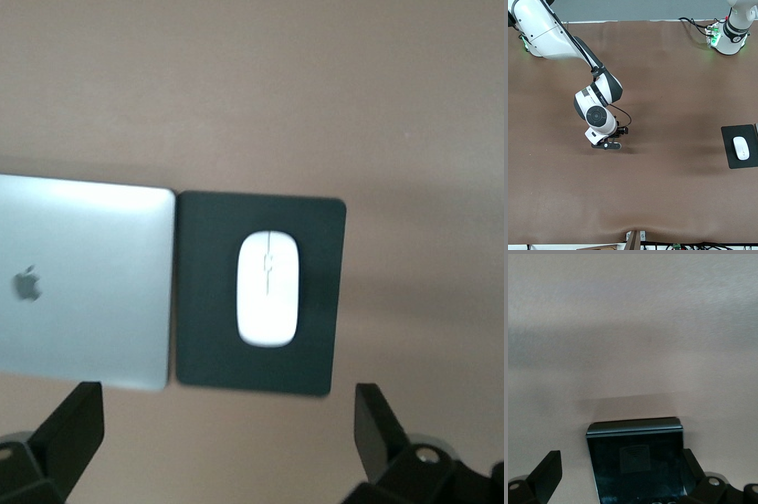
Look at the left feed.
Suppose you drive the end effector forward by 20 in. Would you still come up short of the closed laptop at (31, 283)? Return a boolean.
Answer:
False
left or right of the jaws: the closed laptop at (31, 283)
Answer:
Left
